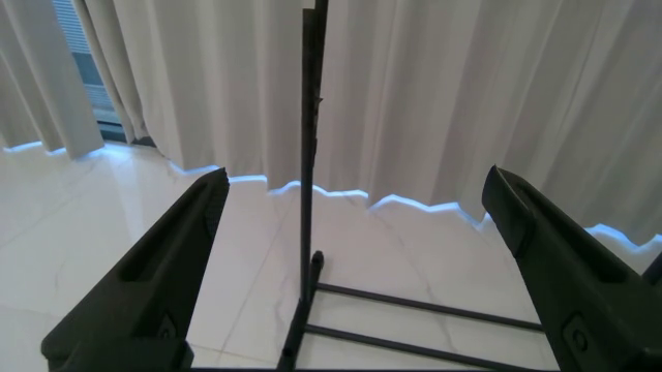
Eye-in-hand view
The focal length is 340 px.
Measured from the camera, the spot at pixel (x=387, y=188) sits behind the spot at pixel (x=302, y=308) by 0.468 metres.
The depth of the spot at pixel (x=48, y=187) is 1.288 metres.
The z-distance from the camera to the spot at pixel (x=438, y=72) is 1.109 metres.
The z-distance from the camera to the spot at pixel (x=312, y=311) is 0.929 metres.
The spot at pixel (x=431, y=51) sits 1.080 metres from the camera.
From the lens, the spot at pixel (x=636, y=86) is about 1.007 metres away.
